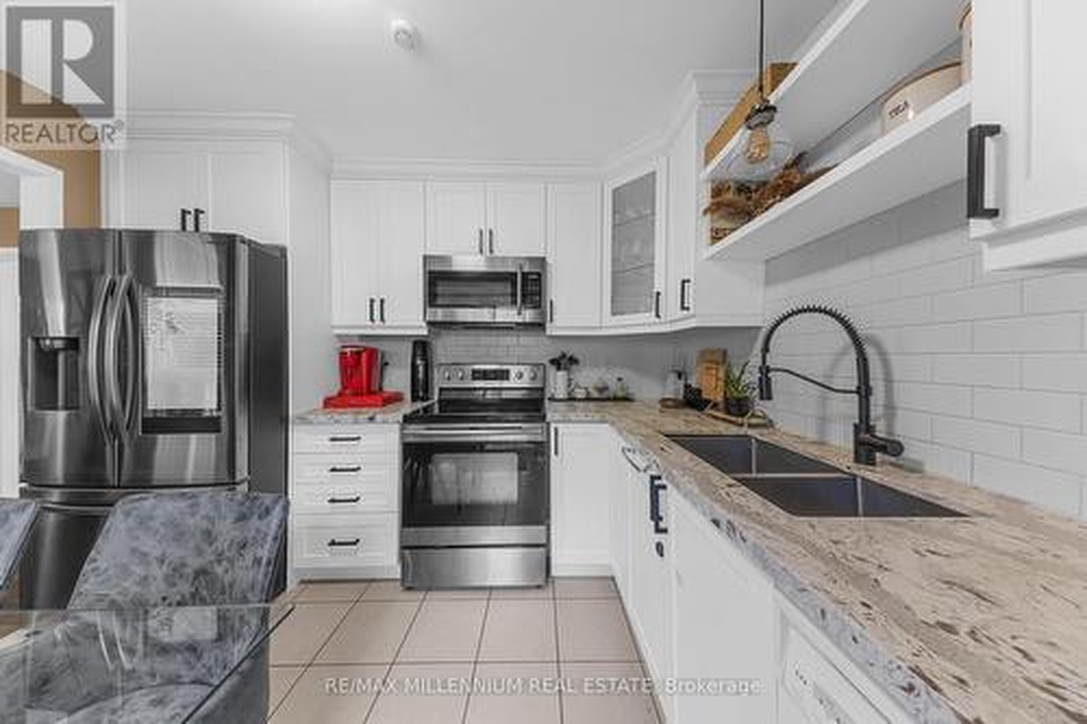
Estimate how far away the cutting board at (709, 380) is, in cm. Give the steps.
Edges: (714, 348), (710, 404)
Actual span ≈ 30.3 cm
Span in pixels = √((714 - 710)² + (404 - 348)²) = 56 px
Focal length ≈ 460 px
Depth = focal length · actual span / span in pixels = 460 · 30.3 / 56 = 248.9 cm
